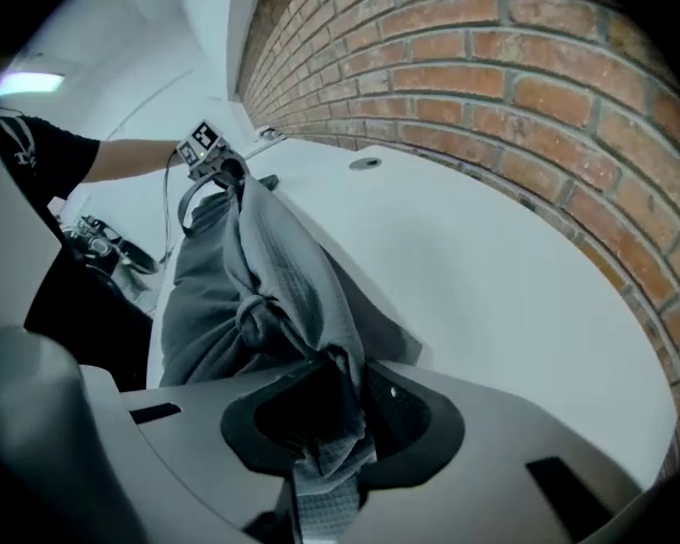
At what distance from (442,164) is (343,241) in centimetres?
30.2

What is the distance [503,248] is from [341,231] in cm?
18.5

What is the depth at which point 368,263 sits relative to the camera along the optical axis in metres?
0.172

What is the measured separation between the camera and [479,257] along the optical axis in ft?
0.462

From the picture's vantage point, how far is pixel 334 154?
0.426 meters

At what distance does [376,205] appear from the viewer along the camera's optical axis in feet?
0.742

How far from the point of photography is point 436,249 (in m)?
0.160

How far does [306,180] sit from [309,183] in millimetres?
27

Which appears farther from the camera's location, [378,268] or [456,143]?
[456,143]

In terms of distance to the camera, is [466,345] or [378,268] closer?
[466,345]

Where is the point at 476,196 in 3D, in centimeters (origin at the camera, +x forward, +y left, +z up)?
(19.0, -18.6, 10.6)

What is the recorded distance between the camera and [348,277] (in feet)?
0.545

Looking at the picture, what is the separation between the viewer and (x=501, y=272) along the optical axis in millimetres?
125

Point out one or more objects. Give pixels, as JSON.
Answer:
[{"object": "garment", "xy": [241, 284]}]

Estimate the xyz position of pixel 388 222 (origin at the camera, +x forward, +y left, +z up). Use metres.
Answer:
(0.200, -0.058, 0.060)

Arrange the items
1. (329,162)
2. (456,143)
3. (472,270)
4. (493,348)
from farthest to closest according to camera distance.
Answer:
(329,162)
(456,143)
(472,270)
(493,348)

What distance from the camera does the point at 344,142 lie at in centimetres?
54.6

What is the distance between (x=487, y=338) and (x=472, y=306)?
0.028 m
